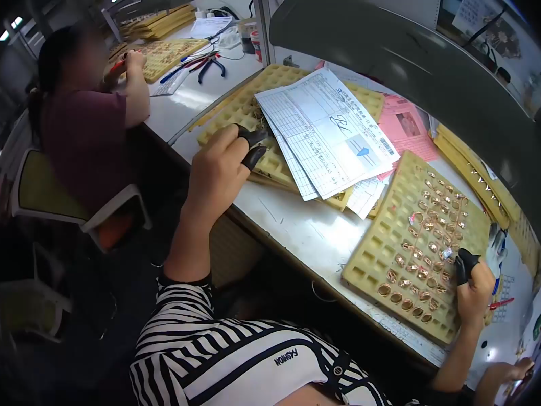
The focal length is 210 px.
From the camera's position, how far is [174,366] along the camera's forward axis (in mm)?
126

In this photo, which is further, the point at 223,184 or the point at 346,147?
the point at 346,147

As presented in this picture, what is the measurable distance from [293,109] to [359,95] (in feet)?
0.461

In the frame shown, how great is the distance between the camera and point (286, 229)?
0.301 metres

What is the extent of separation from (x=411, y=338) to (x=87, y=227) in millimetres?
912

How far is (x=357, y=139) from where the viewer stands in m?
0.283

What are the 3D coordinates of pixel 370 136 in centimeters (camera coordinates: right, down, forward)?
(15.4, -10.2, 28.1)

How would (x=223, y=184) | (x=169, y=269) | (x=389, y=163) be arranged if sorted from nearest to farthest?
(x=223, y=184), (x=389, y=163), (x=169, y=269)

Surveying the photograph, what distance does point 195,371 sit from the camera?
5.18 inches

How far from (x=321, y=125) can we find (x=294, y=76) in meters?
0.162

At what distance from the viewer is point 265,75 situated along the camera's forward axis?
38.1 centimetres

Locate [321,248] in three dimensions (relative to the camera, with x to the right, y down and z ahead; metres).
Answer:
(0.073, 0.064, 0.286)

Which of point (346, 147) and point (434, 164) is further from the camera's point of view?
point (434, 164)

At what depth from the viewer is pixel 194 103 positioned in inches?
27.52

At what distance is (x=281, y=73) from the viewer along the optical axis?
382 millimetres

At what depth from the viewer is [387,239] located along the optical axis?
261 millimetres

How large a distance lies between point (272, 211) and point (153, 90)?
1.695ft

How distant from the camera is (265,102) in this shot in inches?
12.42

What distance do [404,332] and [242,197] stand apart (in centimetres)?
34.5

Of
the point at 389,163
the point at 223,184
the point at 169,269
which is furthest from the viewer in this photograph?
the point at 169,269

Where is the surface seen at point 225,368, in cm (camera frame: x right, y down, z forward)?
(-4.2, 15.8, 14.9)

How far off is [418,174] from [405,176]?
0.111ft

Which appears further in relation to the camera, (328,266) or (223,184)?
(328,266)
